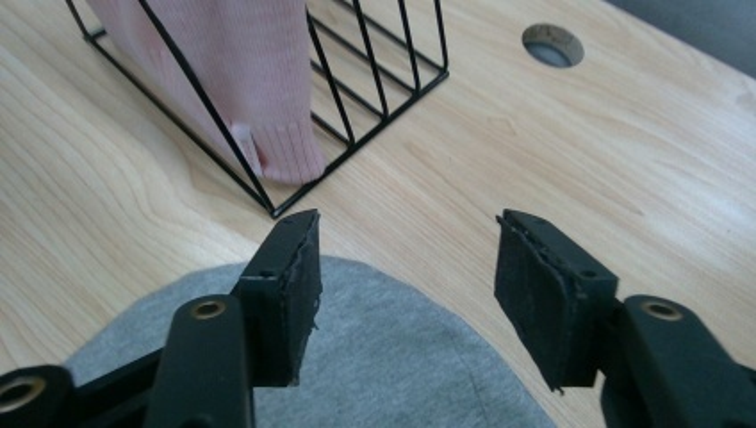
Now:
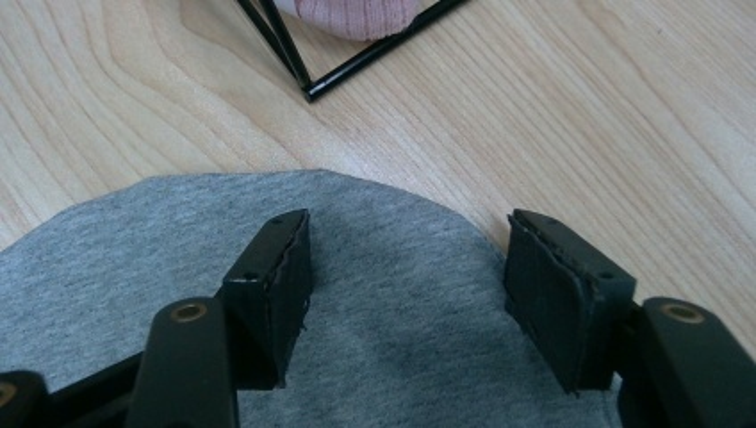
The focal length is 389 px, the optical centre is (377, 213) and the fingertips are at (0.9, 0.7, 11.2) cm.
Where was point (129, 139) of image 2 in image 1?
[168, 255]
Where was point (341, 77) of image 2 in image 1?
[290, 204]
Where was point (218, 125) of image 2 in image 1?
[222, 240]
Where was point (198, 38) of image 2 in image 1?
[204, 194]
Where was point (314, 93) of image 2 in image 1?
[276, 214]
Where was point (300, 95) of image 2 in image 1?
[268, 216]
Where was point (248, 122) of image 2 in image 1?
[240, 235]
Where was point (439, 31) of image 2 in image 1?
[340, 173]
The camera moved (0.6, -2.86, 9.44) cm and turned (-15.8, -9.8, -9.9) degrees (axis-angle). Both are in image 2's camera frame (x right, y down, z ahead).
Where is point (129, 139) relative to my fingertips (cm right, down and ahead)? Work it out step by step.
In image 1: (168, 255)
Lens distortion: small
With the camera's turn undone = (168, 255) rotated by (15.8, 9.8, 9.9) degrees = (249, 119)
Shift in x = 249 − 129 = 120 px
Pixels from centre = 249 − 377 = -128 px
Depth = (focal length × move right − pixels from centre × move ahead) / shift = (389 × 0.6 − (-128) × 9.44) / 120 = (233.4 − (-1208.32)) / 120 = 1441.72 / 120 = 12.0 cm
Right of the camera = (x − centre x) × depth / focal length = (129 − 377) × 12.0 / 389 = -7.7 cm
Down from the camera = (y − centre y) × depth / focal length = (139 − 213) × 12.0 / 389 = -2.3 cm
From the fingertips = (right, down, depth) − fingertips = (-7.7, -2.3, 12.0) − (0.9, 0.7, 11.2) = (-8.6, -3.0, 0.8) cm
Would closing now pinch that exact spot? no
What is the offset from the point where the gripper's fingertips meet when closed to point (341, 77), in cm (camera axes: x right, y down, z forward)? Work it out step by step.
In image 1: (290, 204)
Lens distortion: small
With the camera's turn undone = (290, 204) rotated by (15.8, 9.8, 9.9) degrees = (368, 85)
Shift in x = 368 − 341 = 27 px
Pixels from centre = 368 − 377 = -9 px
Depth = (focal length × move right − pixels from centre × move ahead) / shift = (389 × 0.6 − (-9) × 9.44) / 27 = (233.4 − (-84.96)) / 27 = 318.36 / 27 = 11.8 cm
Right of the camera = (x − centre x) × depth / focal length = (341 − 377) × 11.8 / 389 = -1.1 cm
Down from the camera = (y − centre y) × depth / focal length = (77 − 213) × 11.8 / 389 = -4.1 cm
From the fingertips = (right, down, depth) − fingertips = (-1.1, -4.1, 11.8) − (0.9, 0.7, 11.2) = (-2.0, -4.8, 0.6) cm
Would closing now pinch that exact spot? no
